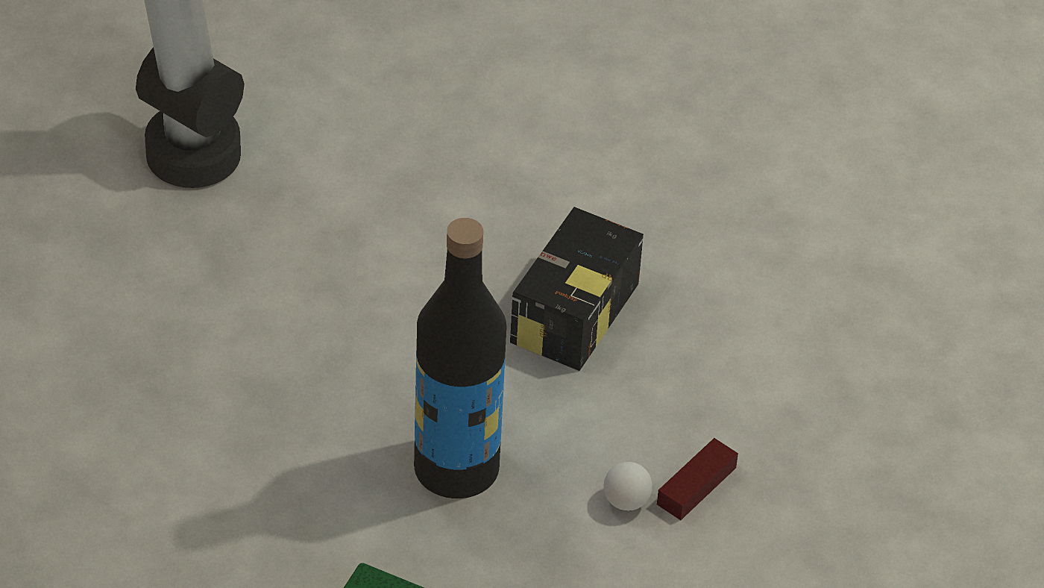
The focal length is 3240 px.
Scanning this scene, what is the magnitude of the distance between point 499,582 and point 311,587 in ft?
0.530

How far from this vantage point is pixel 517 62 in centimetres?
323.1

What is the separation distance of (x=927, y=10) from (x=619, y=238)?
1.711 ft

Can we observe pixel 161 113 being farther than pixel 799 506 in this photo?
Yes

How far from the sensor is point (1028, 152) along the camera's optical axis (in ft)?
10.404

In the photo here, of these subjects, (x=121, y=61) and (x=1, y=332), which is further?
(x=121, y=61)

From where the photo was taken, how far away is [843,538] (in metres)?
2.836

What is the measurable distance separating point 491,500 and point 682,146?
485 mm

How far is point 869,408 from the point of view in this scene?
9.641 feet

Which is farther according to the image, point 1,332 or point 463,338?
point 1,332

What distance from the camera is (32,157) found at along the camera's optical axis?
311.4cm

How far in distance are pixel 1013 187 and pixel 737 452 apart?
1.510 ft

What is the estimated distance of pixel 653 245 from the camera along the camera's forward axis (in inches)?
120.72

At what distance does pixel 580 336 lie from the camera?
2.922 metres

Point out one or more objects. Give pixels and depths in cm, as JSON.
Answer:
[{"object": "bottle", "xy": [459, 374], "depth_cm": 272.8}, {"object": "block", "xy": [697, 479], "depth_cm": 284.8}]

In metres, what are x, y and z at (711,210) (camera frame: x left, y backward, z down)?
(-0.182, -3.101, -0.080)

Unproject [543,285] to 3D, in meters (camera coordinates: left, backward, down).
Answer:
(-0.019, -2.932, -0.008)

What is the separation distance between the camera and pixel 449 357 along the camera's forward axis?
271.4cm
